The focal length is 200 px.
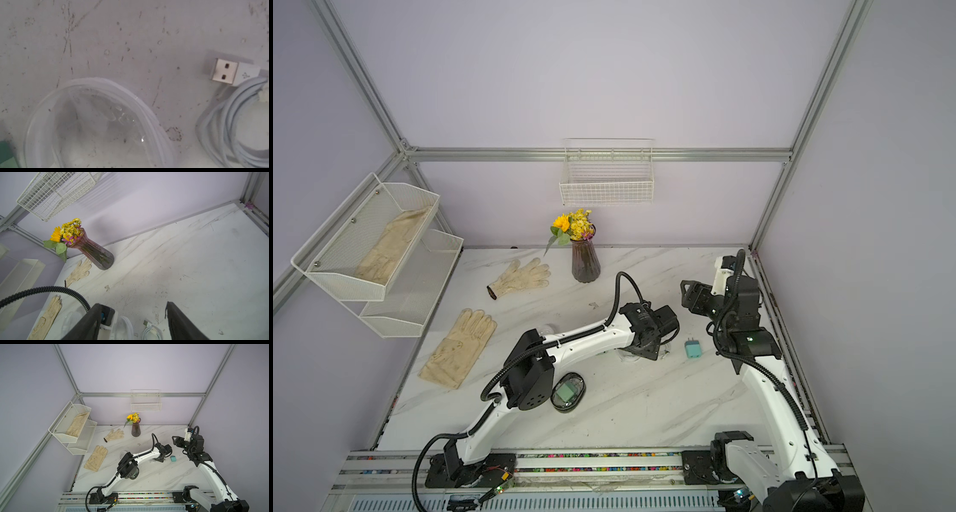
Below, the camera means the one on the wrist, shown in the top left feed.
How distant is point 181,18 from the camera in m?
0.134

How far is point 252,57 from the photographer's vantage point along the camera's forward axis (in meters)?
0.132

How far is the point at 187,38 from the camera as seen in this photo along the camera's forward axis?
0.134m

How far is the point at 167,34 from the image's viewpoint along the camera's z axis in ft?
0.441

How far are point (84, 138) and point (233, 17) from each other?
4.68 inches

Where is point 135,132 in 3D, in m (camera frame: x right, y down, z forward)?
(0.000, 0.031, 0.134)

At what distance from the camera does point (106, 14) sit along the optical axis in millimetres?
137

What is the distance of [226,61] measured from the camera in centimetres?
12.4

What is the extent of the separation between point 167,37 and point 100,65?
0.046m

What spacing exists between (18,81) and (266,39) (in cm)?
16.4

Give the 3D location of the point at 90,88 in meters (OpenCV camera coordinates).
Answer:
(-0.030, 0.003, 0.132)

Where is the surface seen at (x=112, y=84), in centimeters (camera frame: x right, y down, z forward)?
(-1.6, 0.1, 13.6)

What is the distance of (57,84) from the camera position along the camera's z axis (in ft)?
0.456

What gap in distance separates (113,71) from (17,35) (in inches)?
2.89

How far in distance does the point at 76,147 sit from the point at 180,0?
0.113 meters

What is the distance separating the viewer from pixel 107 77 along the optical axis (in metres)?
0.137

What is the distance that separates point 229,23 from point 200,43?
0.019 meters

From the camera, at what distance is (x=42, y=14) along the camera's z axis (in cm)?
14.0
